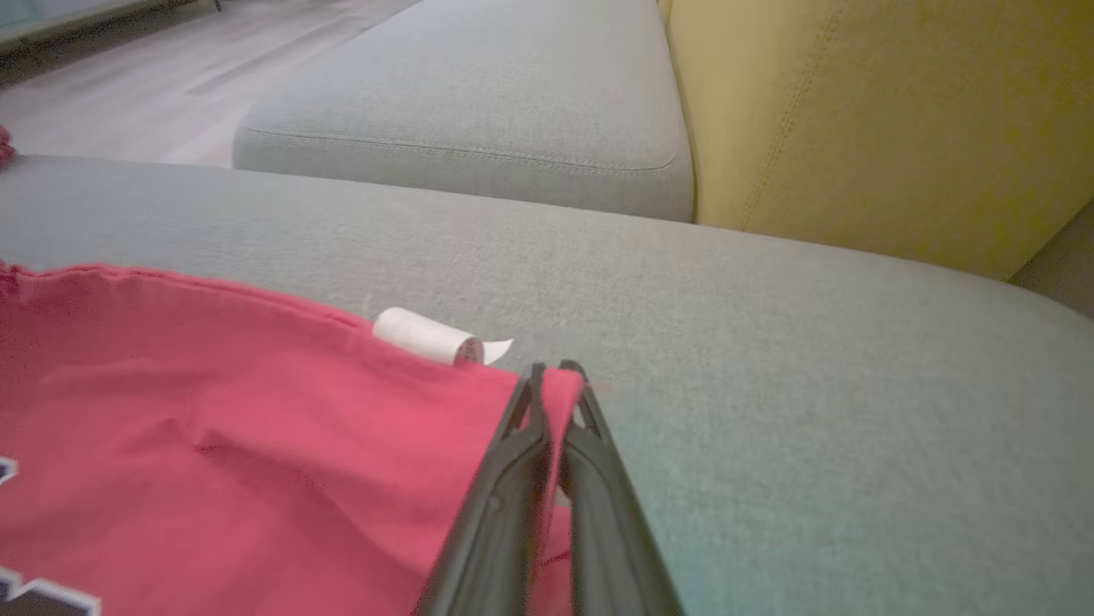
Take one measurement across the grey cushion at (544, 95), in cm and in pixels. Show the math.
Actual span ≈ 49.0 cm
Opposite edges: (307, 67), (681, 112)
Apparent span = sqrt((681 - 307)^2 + (112 - 67)^2) = 377 px
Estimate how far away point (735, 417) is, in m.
0.180
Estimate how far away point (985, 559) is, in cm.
14.7
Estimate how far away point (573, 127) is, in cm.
46.1
